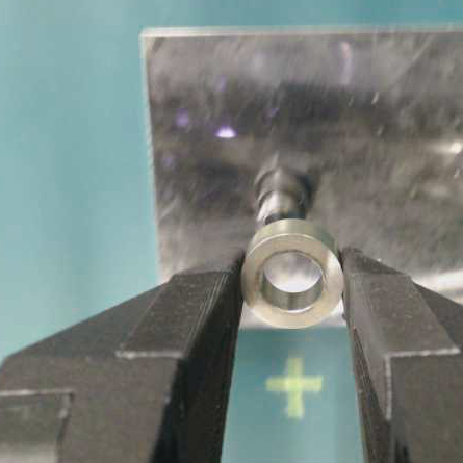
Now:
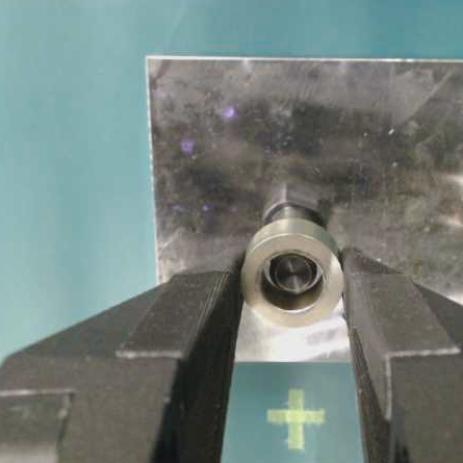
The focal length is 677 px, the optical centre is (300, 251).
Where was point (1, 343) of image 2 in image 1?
[12, 318]
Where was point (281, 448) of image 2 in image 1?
[280, 418]
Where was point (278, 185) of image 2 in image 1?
[269, 155]
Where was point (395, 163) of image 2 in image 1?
[380, 130]
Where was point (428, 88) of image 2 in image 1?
[409, 56]
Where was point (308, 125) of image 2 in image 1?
[296, 96]
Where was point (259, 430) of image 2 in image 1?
[258, 399]
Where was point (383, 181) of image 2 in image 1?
[369, 148]
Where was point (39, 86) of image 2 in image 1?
[41, 69]
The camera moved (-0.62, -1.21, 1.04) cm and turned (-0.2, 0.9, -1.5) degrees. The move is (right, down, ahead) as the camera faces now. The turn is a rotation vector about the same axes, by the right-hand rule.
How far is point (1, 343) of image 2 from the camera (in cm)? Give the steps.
In image 1: (12, 318)
Lens distortion: small
With the camera's turn undone = (12, 318) rotated by (0.2, -0.9, 1.5) degrees = (-2, 308)
Parallax in y = 308 - 343 = -35 px
Pixels from centre = 308 - 251 = 57 px
Depth = (focal length * move down - pixels from centre * move ahead) / parallax = (677 * (-1.21) - 57 * 1.04) / (-35) = (-819.17 - 59.28) / (-35) = -878.45 / (-35) = 25.1 cm
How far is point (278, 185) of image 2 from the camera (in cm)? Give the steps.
In image 1: (269, 155)
Lens distortion: small
With the camera's turn undone = (269, 155) rotated by (0.2, -0.9, 1.5) degrees = (261, 152)
Parallax in y = 152 - 185 = -33 px
Pixels from centre = 152 - 251 = -99 px
Depth = (focal length * move down - pixels from centre * move ahead) / parallax = (677 * (-1.21) - (-99) * 1.04) / (-33) = (-819.17 - (-102.96)) / (-33) = -716.21 / (-33) = 21.7 cm
